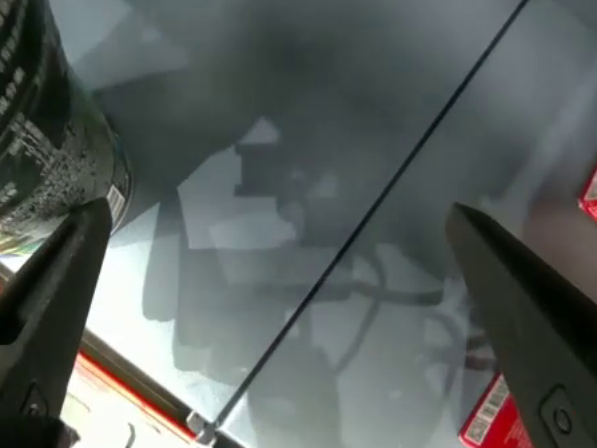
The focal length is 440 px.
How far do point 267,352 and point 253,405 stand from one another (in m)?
0.026

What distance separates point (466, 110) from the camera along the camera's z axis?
0.270m

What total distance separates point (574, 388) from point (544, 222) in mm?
221

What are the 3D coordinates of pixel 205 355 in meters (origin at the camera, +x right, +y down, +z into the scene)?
(-0.045, 0.063, 0.205)

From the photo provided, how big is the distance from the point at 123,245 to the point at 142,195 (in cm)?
2.6

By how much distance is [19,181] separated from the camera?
0.262 feet

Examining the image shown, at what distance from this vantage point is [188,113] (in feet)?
0.724

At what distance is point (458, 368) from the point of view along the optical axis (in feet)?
0.798

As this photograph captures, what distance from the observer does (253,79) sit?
0.767 ft

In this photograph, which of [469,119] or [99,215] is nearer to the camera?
[99,215]

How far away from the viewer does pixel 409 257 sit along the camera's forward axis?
245 mm

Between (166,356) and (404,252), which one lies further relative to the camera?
(404,252)

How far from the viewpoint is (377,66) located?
25.7 cm

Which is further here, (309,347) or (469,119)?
(469,119)

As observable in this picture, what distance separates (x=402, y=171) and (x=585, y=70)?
14.8cm

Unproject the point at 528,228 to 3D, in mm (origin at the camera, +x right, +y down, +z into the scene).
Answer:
(133, 2, 271)

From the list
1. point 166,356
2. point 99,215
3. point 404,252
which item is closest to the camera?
point 99,215

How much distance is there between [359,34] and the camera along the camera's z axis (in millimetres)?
256

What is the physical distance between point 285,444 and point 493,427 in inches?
4.26

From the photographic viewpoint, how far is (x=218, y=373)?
0.206 metres

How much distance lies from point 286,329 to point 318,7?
0.591ft

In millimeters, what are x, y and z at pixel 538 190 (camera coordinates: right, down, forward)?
(142, -20, 277)

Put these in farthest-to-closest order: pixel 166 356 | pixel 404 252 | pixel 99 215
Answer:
pixel 404 252, pixel 166 356, pixel 99 215
